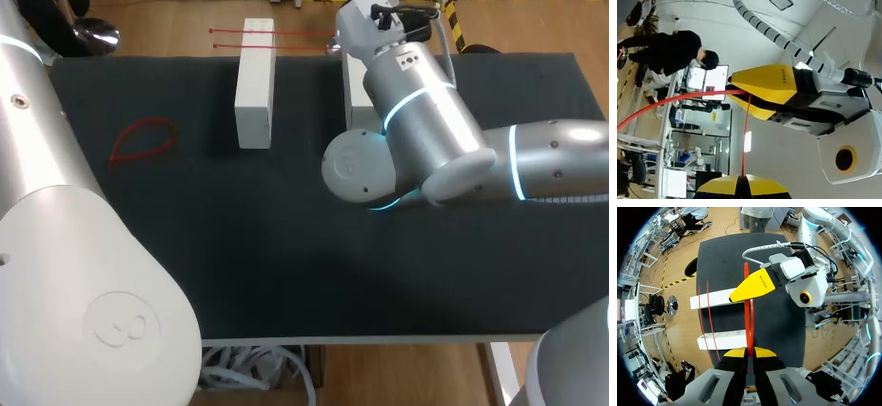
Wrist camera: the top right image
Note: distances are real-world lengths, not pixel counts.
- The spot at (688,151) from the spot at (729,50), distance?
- approximately 235 cm
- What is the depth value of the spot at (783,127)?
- approximately 301 cm
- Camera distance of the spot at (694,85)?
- approximately 243 cm
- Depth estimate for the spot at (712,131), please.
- approximately 587 cm
